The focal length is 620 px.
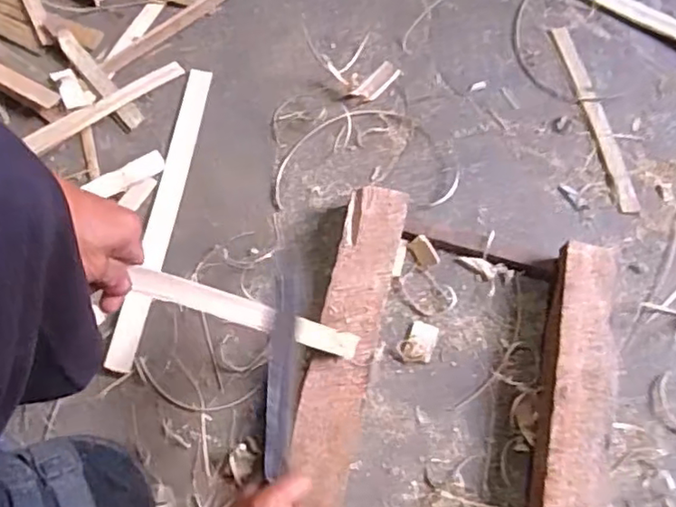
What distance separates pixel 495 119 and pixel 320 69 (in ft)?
0.693

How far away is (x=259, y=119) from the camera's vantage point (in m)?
0.701

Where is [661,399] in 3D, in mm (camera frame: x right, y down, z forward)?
(313, 142, 628)

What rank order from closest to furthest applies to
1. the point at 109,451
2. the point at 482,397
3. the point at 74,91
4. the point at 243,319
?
1. the point at 243,319
2. the point at 109,451
3. the point at 482,397
4. the point at 74,91

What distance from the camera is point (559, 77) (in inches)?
30.33

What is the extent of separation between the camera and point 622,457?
0.602 meters

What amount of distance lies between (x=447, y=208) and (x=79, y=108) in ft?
1.380

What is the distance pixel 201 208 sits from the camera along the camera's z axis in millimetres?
659

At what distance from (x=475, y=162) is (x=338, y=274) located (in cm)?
23.1

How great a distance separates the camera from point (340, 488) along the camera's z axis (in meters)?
0.518

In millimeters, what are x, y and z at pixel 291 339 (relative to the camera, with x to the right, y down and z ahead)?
(-39, 73, 522)

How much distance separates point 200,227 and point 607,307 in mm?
409

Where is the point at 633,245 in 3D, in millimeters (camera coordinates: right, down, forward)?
(316, -8, 692)

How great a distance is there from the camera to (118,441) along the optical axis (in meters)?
0.552

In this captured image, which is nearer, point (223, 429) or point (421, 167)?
point (223, 429)

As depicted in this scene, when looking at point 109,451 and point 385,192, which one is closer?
point 109,451

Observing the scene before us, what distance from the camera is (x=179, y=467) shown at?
1.816 ft

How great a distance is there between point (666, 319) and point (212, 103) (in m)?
0.538

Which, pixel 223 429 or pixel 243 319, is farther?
pixel 223 429

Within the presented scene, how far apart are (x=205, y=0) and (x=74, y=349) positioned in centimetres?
53.5

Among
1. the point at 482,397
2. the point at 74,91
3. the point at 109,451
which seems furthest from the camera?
the point at 74,91

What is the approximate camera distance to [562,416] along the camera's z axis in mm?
558

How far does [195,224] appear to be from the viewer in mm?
652
